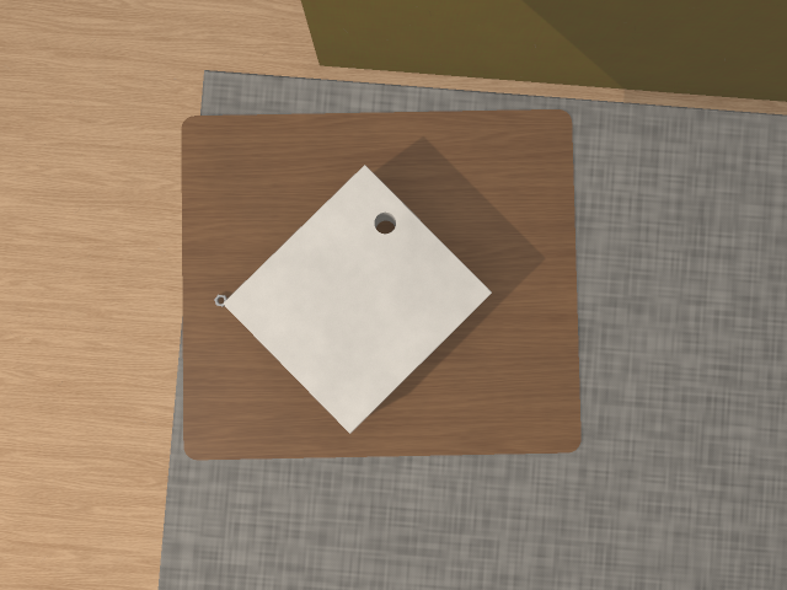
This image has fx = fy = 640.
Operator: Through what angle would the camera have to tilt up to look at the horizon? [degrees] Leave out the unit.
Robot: 88
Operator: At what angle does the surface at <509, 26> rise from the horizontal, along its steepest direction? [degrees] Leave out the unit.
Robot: 90
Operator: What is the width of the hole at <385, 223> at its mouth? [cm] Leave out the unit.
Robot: 2
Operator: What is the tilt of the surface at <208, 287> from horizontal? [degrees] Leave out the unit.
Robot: 0
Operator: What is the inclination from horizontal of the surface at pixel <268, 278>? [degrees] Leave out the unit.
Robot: 0
